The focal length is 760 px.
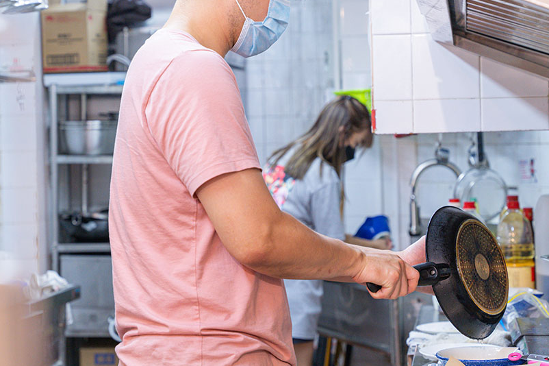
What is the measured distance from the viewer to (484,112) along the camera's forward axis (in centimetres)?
224

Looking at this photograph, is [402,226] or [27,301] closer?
[27,301]

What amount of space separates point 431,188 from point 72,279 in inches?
76.6

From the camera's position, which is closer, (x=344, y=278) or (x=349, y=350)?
(x=344, y=278)

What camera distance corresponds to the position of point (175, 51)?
115 centimetres

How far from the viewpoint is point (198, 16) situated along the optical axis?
1283 millimetres

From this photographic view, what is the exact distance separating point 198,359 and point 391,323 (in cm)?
211

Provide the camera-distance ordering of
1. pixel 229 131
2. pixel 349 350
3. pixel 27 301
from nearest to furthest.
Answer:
pixel 27 301, pixel 229 131, pixel 349 350

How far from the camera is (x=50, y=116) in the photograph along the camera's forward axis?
415 cm

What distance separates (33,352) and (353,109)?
281 cm

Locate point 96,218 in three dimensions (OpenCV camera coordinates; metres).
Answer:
(-0.94, 0.19, 4.02)

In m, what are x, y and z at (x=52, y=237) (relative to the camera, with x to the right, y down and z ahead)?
(-1.21, 0.29, 4.14)

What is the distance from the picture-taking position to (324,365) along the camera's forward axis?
3.74 meters

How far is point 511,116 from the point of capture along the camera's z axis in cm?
223

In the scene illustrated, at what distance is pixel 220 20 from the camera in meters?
1.29

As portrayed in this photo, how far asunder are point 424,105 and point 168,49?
1.24m

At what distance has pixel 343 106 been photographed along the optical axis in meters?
3.19

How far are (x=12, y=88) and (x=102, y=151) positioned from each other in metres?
0.59

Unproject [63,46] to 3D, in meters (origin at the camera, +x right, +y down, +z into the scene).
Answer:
(-1.15, -0.75, 4.12)

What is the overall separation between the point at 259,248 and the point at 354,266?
22 cm

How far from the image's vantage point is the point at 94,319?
4.03 metres

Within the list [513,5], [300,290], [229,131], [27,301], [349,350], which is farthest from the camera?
[349,350]

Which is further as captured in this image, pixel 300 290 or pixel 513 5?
pixel 300 290
